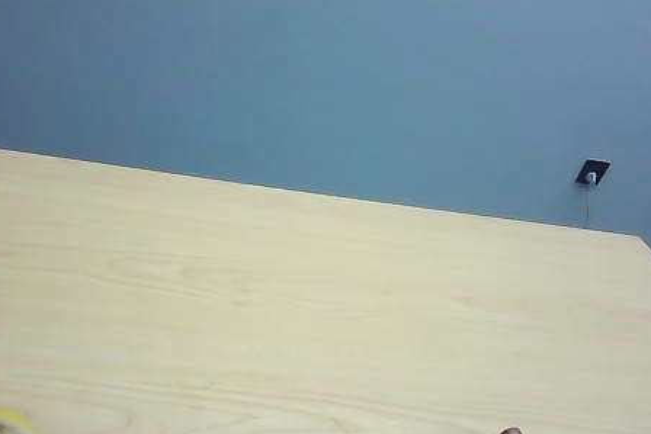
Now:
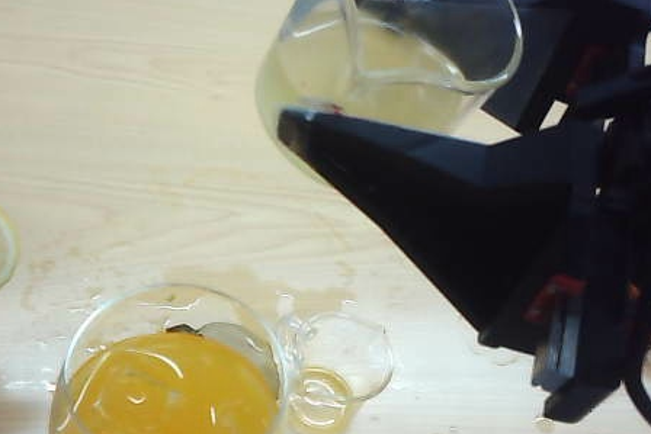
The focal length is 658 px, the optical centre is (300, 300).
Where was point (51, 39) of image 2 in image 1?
[91, 250]
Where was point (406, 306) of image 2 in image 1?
out of view
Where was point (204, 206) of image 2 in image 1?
[222, 410]
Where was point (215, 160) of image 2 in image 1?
[236, 363]
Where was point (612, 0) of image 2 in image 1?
moved
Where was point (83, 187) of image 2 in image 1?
[107, 390]
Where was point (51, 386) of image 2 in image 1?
out of view
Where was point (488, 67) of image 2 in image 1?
moved
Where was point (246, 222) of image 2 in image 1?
[263, 426]
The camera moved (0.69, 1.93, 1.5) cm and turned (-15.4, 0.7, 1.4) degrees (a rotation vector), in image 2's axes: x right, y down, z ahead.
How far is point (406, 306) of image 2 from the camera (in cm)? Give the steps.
Match in image 1: out of view, so can't triangulate
Depth by eye ≈ 49.1 cm
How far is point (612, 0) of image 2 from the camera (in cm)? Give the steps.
Match in image 1: it moved, so can't triangulate
Depth by eye ≈ 19.4 cm
